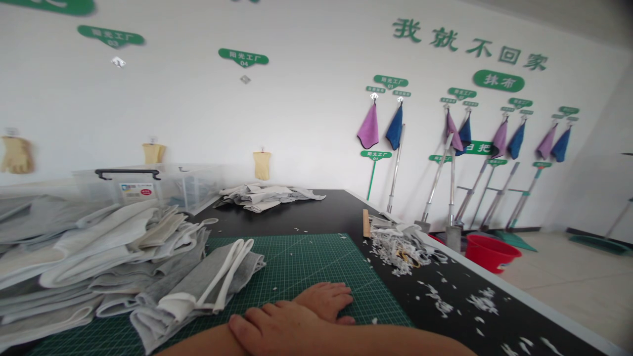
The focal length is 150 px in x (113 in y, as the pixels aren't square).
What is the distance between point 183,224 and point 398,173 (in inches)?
65.27

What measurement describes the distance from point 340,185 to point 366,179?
0.911ft

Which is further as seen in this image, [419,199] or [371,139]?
[419,199]

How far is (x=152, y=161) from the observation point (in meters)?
1.21

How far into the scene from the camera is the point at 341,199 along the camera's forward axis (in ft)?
3.86

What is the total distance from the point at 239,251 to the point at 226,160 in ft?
3.29

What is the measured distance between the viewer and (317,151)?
4.244 feet

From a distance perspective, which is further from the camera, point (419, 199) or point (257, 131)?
point (419, 199)

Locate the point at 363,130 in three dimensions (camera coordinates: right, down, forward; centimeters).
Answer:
(43.9, -53.8, 131.8)

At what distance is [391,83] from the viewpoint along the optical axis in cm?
124.1

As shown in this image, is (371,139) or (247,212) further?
(371,139)

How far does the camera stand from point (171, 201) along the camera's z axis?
83.6 centimetres

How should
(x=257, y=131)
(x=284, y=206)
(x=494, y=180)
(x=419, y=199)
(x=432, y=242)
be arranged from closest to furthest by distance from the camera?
1. (x=432, y=242)
2. (x=284, y=206)
3. (x=257, y=131)
4. (x=419, y=199)
5. (x=494, y=180)

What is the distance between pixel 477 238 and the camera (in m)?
1.53

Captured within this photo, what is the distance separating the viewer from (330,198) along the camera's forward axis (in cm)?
116.9

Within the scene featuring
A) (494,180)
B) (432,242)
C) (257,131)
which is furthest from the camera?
(494,180)

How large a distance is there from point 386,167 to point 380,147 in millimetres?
274

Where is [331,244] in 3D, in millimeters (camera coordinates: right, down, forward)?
(64, 321, 542)

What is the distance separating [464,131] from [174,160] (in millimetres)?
2628

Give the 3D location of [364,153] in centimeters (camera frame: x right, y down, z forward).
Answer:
(47.4, -28.5, 140.8)

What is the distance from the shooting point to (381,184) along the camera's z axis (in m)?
1.54

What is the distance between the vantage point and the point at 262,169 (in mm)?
1292

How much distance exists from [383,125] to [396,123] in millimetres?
131
